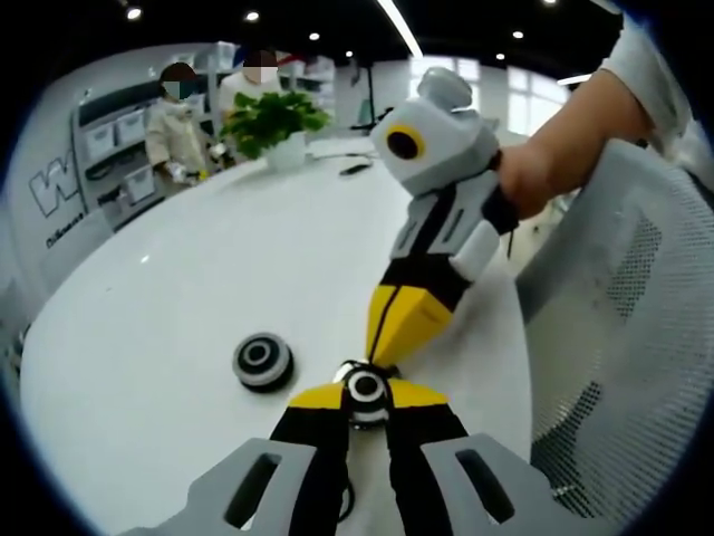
Q: How much extra depth does pixel (249, 332) have over pixel (353, 451)? Give it in inches.
A: 3.0 inches
Q: At which pixel can you see a small metal wheel, and how far away, in inches? Don't guess: give skip if it isn't shown.
A: (364, 385), 4.9 inches
